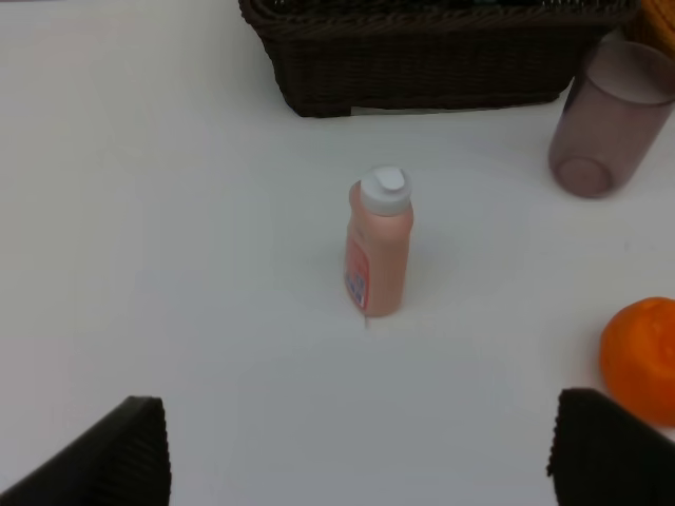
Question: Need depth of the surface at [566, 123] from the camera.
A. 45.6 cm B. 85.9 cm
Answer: A

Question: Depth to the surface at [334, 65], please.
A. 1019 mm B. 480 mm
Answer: B

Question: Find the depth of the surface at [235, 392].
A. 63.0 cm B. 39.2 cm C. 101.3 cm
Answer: B

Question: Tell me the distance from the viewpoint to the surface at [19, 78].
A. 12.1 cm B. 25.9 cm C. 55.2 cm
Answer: C

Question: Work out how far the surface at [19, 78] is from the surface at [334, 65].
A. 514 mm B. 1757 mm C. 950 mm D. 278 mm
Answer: D

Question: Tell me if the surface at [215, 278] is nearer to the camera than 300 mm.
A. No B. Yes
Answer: A

